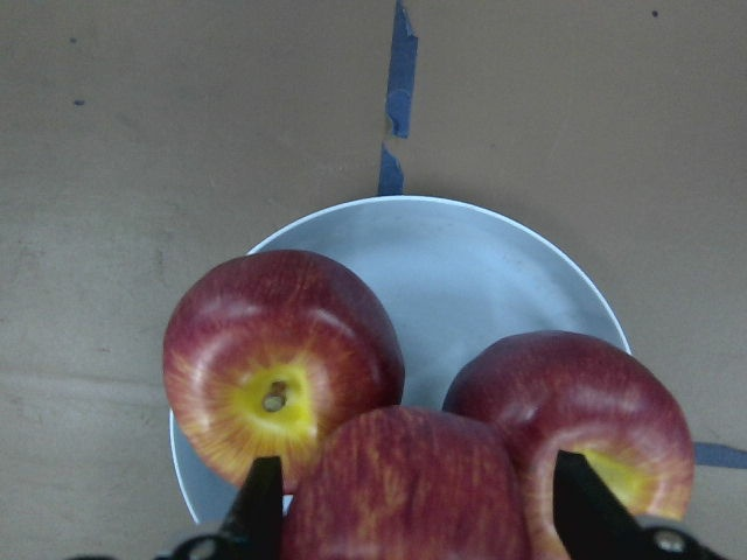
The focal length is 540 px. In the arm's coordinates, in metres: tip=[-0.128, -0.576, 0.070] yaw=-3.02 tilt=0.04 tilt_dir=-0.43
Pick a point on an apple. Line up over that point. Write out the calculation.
Apple: pixel (402, 484)
Going straight down, the gripper lands at: (410, 410)
Offset right in the image ~ -0.005 m
Offset up in the image ~ 0.018 m, ignoring height (the point only appears below the landing spot because of the viewpoint)
Image right, in the arm's axes = (cos(yaw), sin(yaw)) = (cos(-3.02), sin(-3.02)) = (-0.993, -0.121)
Image up, in the arm's axes = (-sin(yaw), cos(yaw)) = (0.121, -0.993)
Move = offset right * image right + offset up * image up = -0.005 * (-0.993, -0.121) + 0.018 * (0.121, -0.993) = (0.007, -0.017) m
Target = tip + move = (-0.128, -0.576) + (0.007, -0.017) = (-0.121, -0.593) m
Distance to move = sqrt(0.007**2 + (-0.017)**2) = 0.018 m
Lined up to begin with (within 0.02 m)? 0.018 < 0.02, so yes
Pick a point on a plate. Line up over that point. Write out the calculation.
Plate: pixel (467, 263)
Going straight down, the gripper lands at: (410, 410)
Offset right in the image ~ 0.023 m
Offset up in the image ~ 0.062 m
Image right, in the arm's axes = (cos(yaw), sin(yaw)) = (cos(-3.02), sin(-3.02)) = (-0.993, -0.121)
Image up, in the arm's axes = (-sin(yaw), cos(yaw)) = (0.121, -0.993)
Move = offset right * image right + offset up * image up = 0.023 * (-0.993, -0.121) + 0.062 * (0.121, -0.993) = (-0.015, -0.064) m
Target = tip + move = (-0.128, -0.576) + (-0.015, -0.064) = (-0.143, -0.640) m
Distance to move = sqrt((-0.015)**2 + (-0.064)**2) = 0.066 m
Lined up to begin with (within 0.02 m)? 0.066 >= 0.02, so no
